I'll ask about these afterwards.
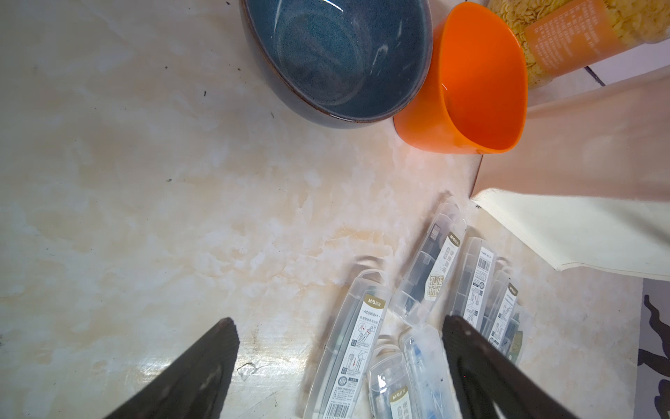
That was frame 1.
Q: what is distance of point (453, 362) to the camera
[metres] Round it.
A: 0.09 m
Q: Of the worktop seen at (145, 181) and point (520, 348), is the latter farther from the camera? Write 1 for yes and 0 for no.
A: 1
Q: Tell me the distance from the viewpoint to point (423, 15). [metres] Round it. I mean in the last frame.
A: 0.18 m
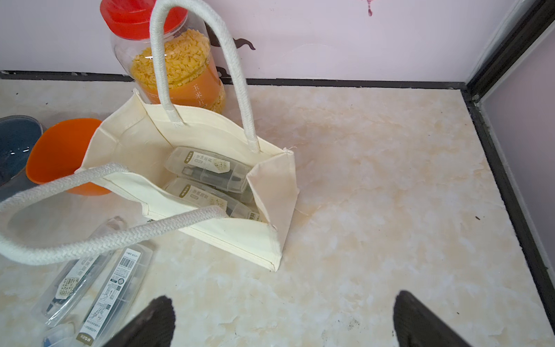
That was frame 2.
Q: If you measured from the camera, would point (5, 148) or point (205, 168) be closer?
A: point (205, 168)
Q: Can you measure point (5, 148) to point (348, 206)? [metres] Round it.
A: 0.61 m
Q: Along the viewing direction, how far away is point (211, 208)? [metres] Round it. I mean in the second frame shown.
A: 0.21 m
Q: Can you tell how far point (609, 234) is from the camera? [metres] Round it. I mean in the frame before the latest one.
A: 0.24 m
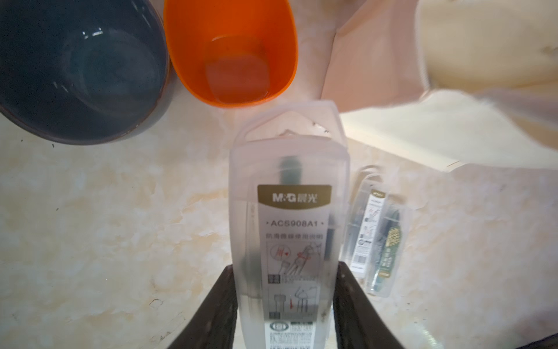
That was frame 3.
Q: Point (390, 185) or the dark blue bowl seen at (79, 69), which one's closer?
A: the dark blue bowl seen at (79, 69)
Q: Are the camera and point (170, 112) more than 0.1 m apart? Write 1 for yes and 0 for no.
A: 1
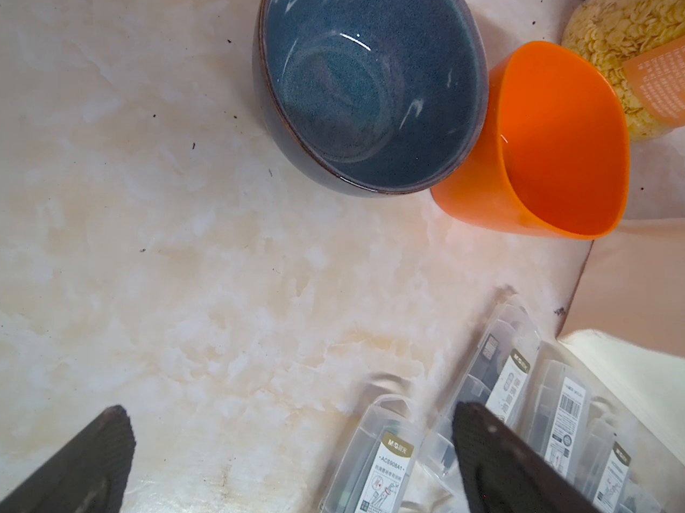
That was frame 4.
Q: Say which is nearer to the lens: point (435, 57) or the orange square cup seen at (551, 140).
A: point (435, 57)
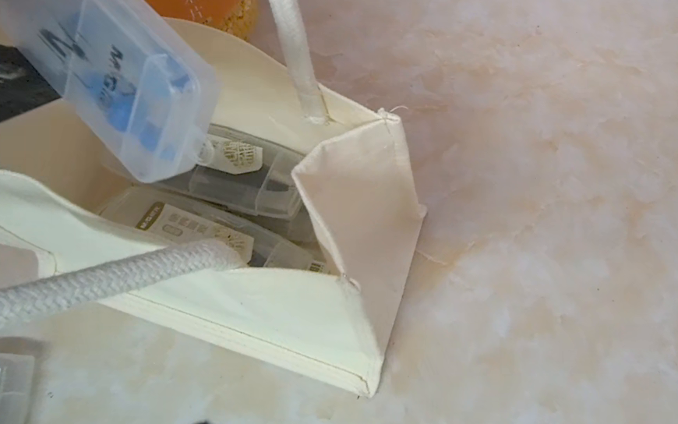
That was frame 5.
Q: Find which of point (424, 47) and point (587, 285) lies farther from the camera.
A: point (424, 47)
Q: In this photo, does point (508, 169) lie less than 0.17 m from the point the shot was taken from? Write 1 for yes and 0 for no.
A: 0
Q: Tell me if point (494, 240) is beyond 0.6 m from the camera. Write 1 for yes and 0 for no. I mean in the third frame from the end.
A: 0
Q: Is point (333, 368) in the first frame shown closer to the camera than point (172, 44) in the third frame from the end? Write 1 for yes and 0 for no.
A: 0
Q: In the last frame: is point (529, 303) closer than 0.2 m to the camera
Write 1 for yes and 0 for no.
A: 0
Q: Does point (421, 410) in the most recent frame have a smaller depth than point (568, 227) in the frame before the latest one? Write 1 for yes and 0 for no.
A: 0
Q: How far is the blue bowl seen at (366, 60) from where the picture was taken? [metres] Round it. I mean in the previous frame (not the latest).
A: 0.25 m
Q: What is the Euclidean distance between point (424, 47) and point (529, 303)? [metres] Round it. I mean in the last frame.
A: 0.24 m
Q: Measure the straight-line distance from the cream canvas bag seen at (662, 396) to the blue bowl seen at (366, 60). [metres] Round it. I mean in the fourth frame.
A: 0.35 m
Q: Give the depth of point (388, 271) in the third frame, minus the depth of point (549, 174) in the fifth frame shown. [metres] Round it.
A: -0.11 m
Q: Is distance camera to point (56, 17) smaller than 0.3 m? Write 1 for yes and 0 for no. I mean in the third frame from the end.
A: 1
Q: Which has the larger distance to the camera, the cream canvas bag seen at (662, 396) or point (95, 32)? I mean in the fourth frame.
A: the cream canvas bag seen at (662, 396)
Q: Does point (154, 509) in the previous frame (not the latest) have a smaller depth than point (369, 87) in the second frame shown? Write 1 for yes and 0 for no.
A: 1
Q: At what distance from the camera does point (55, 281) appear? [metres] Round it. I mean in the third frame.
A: 0.22 m
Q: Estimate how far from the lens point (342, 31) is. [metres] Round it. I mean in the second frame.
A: 0.47 m
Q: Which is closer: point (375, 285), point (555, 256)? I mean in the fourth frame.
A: point (375, 285)
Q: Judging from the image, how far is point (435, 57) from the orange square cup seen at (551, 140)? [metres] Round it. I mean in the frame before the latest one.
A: 0.12 m
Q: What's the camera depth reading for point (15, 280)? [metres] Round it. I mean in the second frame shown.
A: 0.35 m
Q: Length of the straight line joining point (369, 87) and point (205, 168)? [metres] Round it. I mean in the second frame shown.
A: 0.39 m
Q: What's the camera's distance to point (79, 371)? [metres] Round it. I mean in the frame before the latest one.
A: 0.17 m
